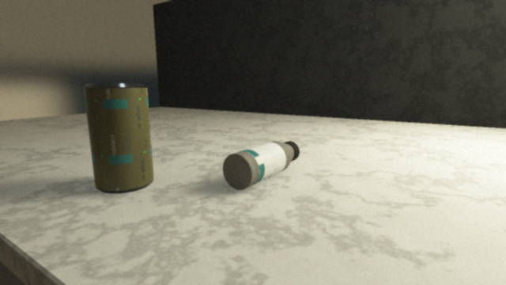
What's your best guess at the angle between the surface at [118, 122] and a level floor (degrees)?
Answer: Approx. 90°
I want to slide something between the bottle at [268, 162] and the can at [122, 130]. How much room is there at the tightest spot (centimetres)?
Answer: Approx. 8.7 centimetres
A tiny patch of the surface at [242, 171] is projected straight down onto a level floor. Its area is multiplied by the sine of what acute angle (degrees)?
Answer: Approx. 0°
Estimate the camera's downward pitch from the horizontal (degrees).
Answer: Approx. 12°
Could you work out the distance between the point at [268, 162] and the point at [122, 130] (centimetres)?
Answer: Approx. 16.8 centimetres
